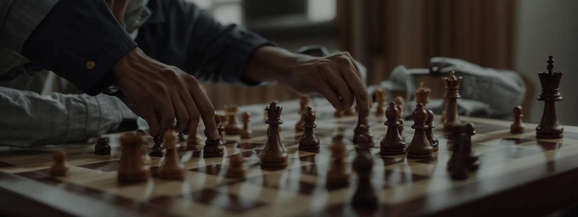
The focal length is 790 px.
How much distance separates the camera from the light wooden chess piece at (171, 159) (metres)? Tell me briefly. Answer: Measured from the camera, the light wooden chess piece at (171, 159) is 0.751 m away.
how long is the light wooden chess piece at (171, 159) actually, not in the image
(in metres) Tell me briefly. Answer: The longest visible dimension of the light wooden chess piece at (171, 159) is 0.047 m.
